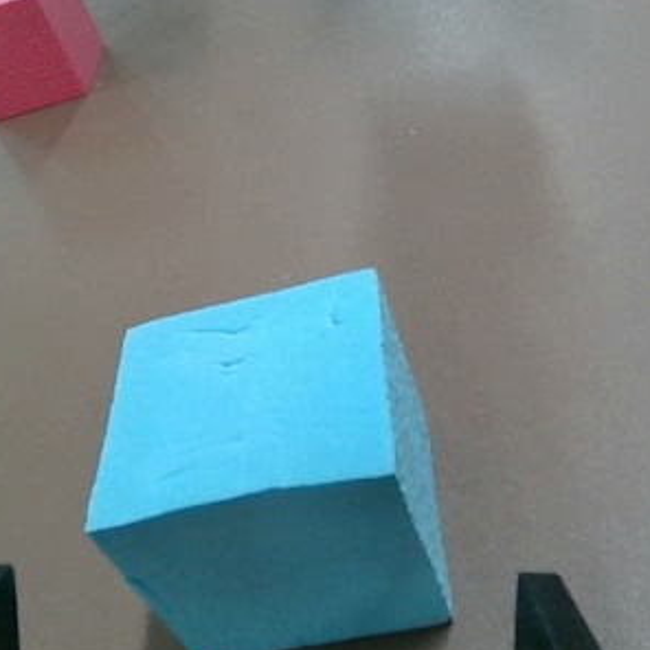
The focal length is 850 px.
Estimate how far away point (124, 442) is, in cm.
18.5
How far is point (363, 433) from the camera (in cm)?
16.8
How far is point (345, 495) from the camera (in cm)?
16.4
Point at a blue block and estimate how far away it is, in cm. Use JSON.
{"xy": [264, 495], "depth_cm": 16.5}
